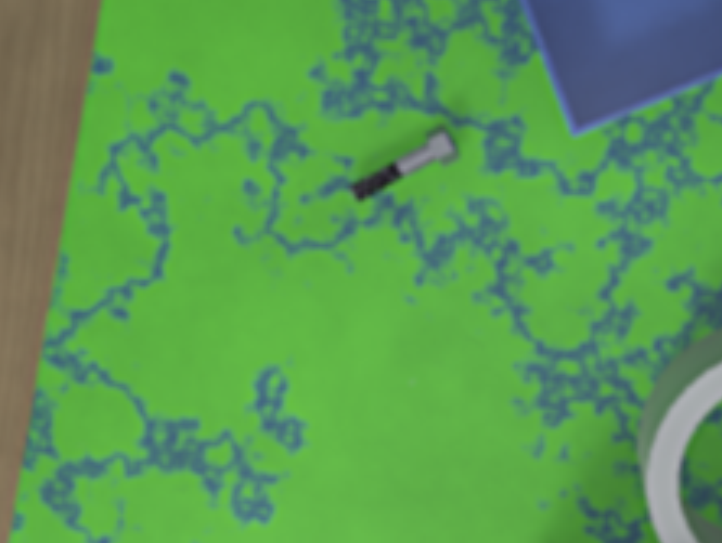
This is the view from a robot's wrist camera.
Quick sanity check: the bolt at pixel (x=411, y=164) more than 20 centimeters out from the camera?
yes

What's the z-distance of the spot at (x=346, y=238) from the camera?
40.3 centimeters

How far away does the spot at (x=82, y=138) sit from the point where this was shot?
41.8 centimeters

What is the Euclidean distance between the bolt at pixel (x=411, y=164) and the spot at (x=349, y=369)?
8.4 centimeters

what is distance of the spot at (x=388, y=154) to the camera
39.6 centimeters

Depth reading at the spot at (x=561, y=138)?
38.2 centimeters

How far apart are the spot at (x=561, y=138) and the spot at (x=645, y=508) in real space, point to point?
14.8 centimeters

